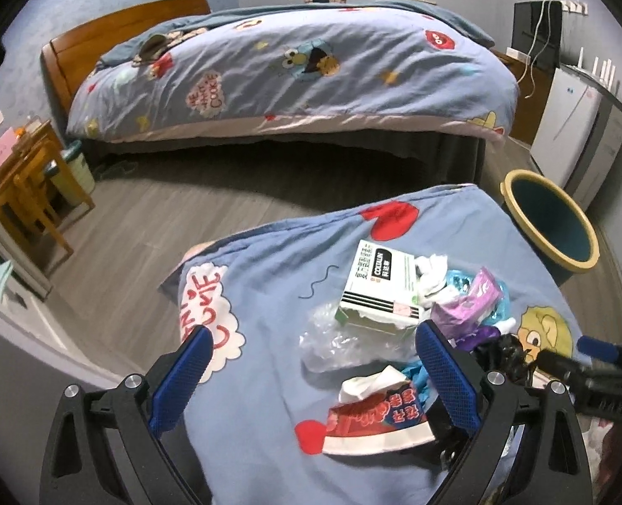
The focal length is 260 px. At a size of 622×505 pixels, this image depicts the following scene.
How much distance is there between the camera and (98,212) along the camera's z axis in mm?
834

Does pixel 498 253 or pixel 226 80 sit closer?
pixel 498 253

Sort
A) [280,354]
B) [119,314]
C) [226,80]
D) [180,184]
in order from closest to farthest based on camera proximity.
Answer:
[280,354]
[119,314]
[226,80]
[180,184]

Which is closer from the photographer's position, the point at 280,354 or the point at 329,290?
the point at 280,354

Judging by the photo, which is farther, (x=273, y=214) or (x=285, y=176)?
(x=285, y=176)

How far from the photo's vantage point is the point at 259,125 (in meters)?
0.638

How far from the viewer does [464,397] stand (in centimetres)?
6.3

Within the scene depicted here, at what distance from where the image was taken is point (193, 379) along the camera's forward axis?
8.4cm

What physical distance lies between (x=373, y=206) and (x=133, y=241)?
0.758 metres

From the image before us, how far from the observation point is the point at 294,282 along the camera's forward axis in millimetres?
303

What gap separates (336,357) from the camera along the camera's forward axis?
0.219 m

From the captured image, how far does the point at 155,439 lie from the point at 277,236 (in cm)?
29.6

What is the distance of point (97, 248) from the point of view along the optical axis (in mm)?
699

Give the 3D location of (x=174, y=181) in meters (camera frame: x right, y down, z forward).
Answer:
(-0.535, -0.278, 0.875)

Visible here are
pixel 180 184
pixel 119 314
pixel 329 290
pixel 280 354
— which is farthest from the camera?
pixel 180 184

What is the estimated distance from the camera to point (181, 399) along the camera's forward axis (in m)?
0.073

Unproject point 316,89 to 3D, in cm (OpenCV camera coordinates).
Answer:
(1.1, -39.9, 53.7)

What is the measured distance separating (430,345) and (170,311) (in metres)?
0.608

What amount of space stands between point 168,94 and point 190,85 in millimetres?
115

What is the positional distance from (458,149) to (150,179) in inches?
44.25

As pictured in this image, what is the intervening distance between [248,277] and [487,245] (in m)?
0.341

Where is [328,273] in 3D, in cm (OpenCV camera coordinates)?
(2.1, 2.6, 30.7)

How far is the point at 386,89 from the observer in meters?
0.471
